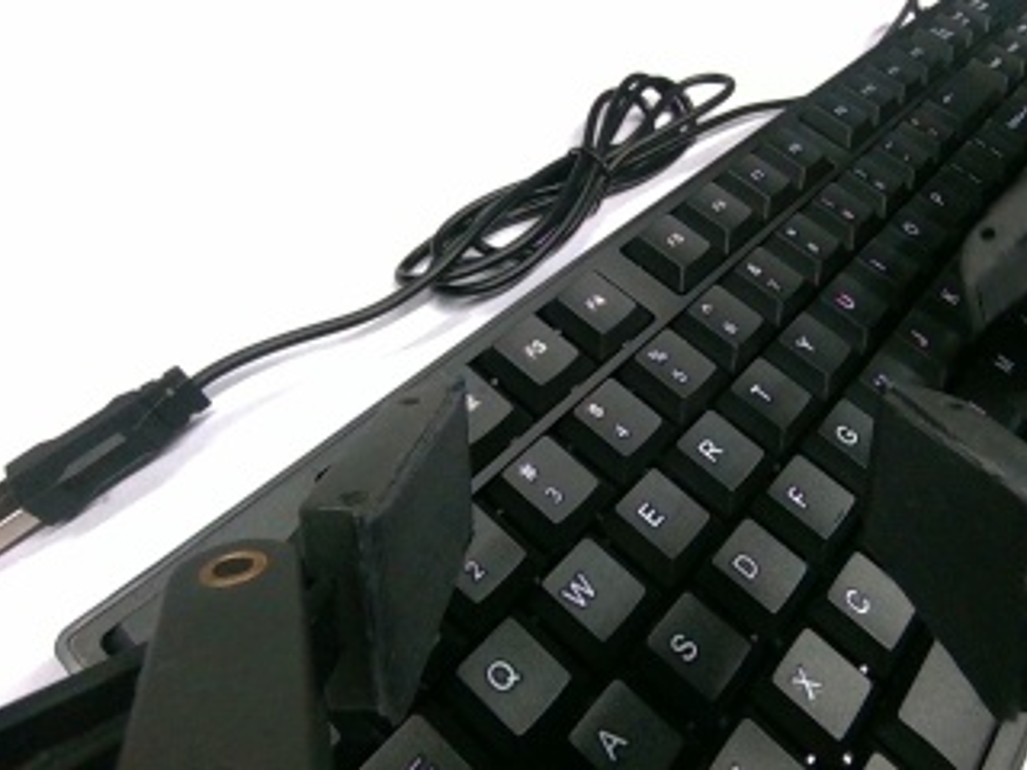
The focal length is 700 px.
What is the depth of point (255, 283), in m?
0.170
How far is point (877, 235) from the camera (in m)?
0.189
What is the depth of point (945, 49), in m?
0.246
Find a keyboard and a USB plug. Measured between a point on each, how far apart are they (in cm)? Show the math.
Keyboard: pixel (681, 630), depth ≈ 11.7 cm
USB plug: pixel (78, 463), depth ≈ 12.7 cm
Offset in the image plane ≈ 11.3 cm
Depth offset = 12.7 - 11.7 = 1.0 cm
Straight-line distance = √(offset in the image plane² + depth offset²) = √(11.3² + 1.0²) = 11.3 cm
